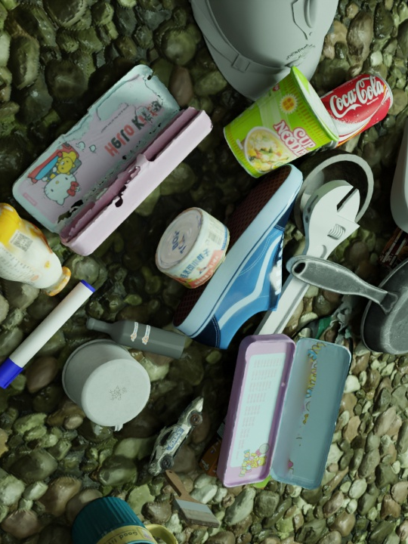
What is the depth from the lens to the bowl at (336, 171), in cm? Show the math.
Opposite edges: (364, 160), (300, 232)
Physical span parallel to the image plane: about 12.4 cm
Span in pixels = sqrt((364 - 300)^2 + (232 - 160)^2) = 96 px
Focal length: about 690 px
Distance from the camera = focal length * physical span / span in pixels = 690 * 12.4 / 96 = 89.1 cm
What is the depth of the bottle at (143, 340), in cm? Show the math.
Opposite edges: (86, 322), (184, 348)
Physical span parallel to the image plane: about 11.8 cm
Span in pixels = sqrt((184 - 86)^2 + (348 - 322)^2) = 101 px
Distance from the camera = focal length * physical span / span in pixels = 690 * 11.8 / 101 = 80.6 cm
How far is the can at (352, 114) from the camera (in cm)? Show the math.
Opposite edges: (332, 120), (389, 86)
Physical span parallel to the image plane: about 8.5 cm
Span in pixels = sqrt((389 - 332)^2 + (120 - 86)^2) = 66 px
Distance from the camera = focal length * physical span / span in pixels = 690 * 8.5 / 66 = 88.9 cm
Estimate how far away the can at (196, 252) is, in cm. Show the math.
Opposite edges: (213, 216), (172, 278)
Physical span parallel to the image plane: about 8.6 cm
Span in pixels = sqrt((213 - 172)^2 + (278 - 216)^2) = 74 px
Distance from the camera = focal length * physical span / span in pixels = 690 * 8.6 / 74 = 80.2 cm
